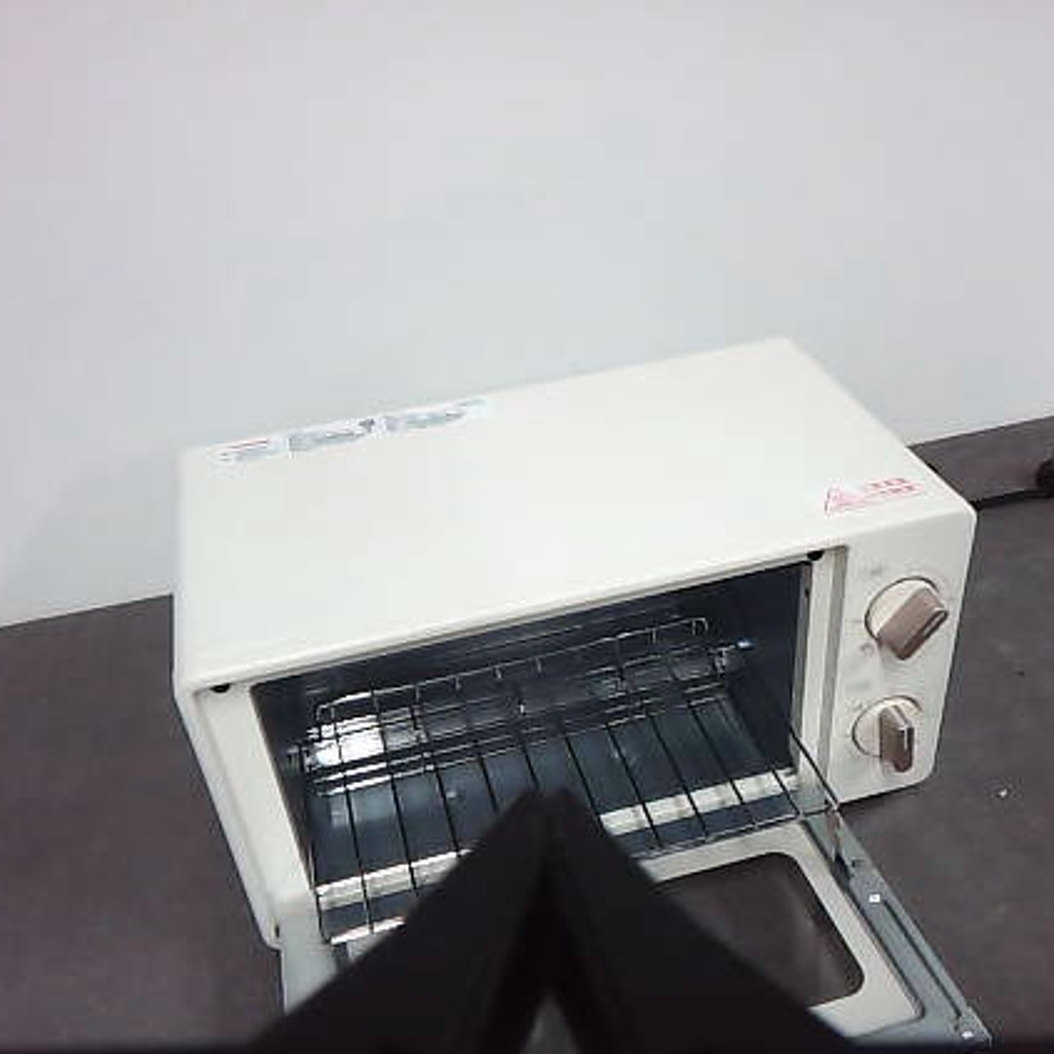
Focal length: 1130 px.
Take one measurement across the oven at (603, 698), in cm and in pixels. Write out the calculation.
True span ≈ 36.6 cm
Endpoints: (181, 709), (945, 690)
Apparent span = √((945 − 181)² + (709 − 690)²) = 764 px
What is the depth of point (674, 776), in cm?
63.0
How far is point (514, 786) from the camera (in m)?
0.626
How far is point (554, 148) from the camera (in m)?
0.746
